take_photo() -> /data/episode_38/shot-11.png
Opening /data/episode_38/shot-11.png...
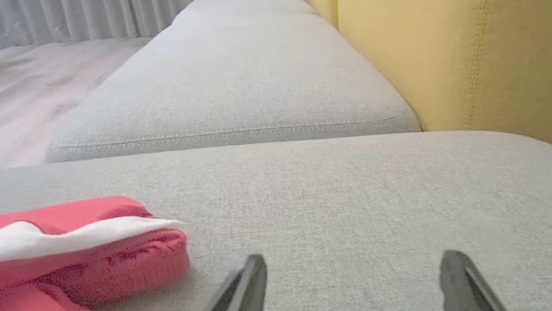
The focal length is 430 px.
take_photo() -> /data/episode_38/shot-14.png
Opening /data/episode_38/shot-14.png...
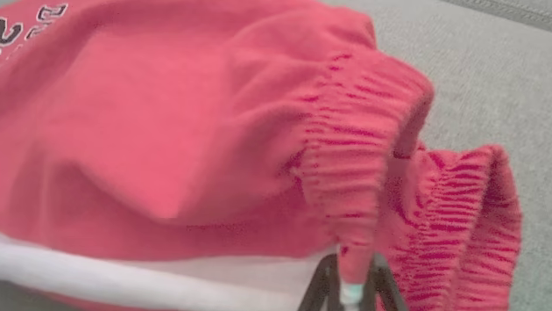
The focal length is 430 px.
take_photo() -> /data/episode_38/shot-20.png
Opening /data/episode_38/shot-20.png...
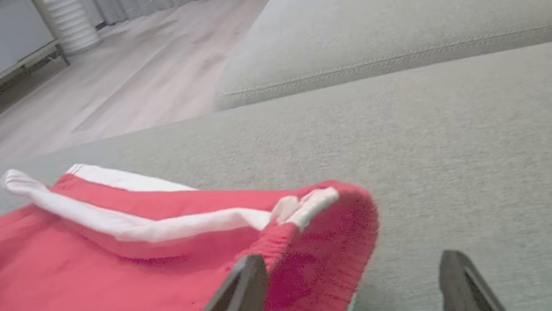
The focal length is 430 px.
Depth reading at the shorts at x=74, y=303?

Approximately 21.7 centimeters

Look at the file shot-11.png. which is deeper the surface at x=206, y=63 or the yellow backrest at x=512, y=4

The surface at x=206, y=63

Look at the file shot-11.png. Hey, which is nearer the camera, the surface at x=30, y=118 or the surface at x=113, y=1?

The surface at x=30, y=118

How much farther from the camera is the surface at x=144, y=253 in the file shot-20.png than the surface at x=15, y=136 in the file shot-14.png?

3.7 centimeters

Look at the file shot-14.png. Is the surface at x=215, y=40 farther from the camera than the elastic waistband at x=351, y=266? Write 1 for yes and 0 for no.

1

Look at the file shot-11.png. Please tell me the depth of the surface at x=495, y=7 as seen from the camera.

Approximately 52.6 centimeters

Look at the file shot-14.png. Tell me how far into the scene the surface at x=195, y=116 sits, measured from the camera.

Approximately 13.9 centimeters

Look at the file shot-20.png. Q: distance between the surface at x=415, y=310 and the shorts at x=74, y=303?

Approximately 16.3 centimeters

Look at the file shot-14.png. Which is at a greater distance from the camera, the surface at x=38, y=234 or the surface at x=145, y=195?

The surface at x=38, y=234

